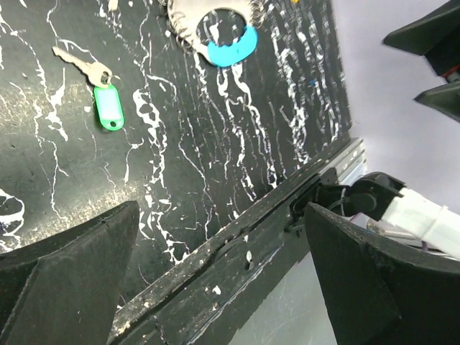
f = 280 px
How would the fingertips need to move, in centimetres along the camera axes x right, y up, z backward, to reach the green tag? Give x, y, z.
-10.7, 7.2, -11.9
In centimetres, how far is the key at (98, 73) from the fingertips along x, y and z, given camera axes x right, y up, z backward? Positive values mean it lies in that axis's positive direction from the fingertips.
-12.0, 11.5, -11.9
